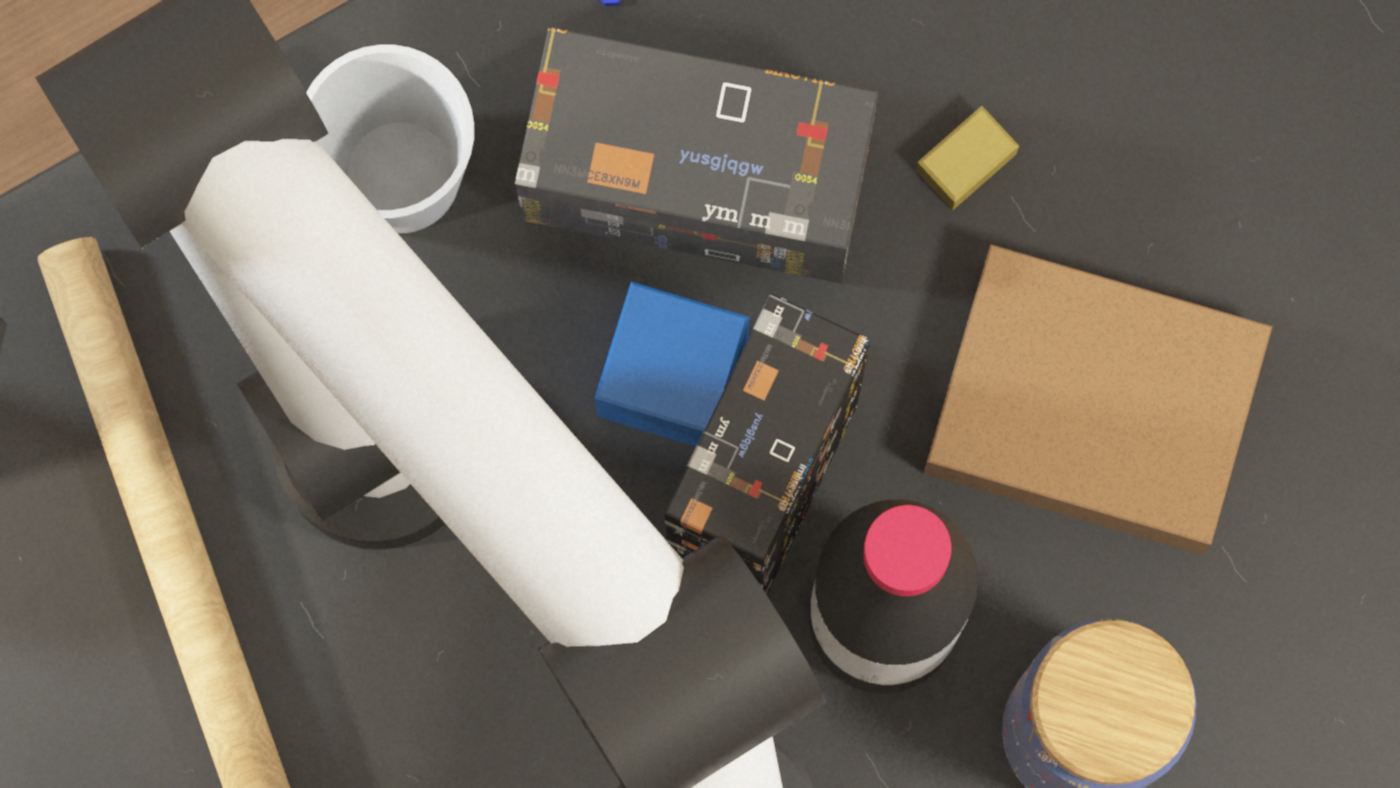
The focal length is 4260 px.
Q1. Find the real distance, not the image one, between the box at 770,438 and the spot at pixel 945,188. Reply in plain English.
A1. The vector from the box at 770,438 to the spot at pixel 945,188 has a length of 0.7 feet.

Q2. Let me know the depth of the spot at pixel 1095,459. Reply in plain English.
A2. From where the picture was taken, the spot at pixel 1095,459 is about 5.6 feet away.

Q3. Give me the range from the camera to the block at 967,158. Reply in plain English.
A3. The z-distance from the camera to the block at 967,158 is 5.7 feet.

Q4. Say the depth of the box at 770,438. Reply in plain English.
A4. From the lens, the box at 770,438 is about 5.1 feet away.

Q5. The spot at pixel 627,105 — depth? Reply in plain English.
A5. The spot at pixel 627,105 lies at roughly 5.5 feet from the camera.

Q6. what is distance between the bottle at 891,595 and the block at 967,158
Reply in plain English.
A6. The straight-line distance between the bottle at 891,595 and the block at 967,158 is 0.9 feet.

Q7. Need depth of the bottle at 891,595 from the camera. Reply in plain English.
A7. The range from the camera to the bottle at 891,595 is 5.0 feet.

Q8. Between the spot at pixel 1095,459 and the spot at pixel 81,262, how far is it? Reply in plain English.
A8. Taking depth into account, the spot at pixel 81,262 and the spot at pixel 1095,459 are 1.4 feet apart.

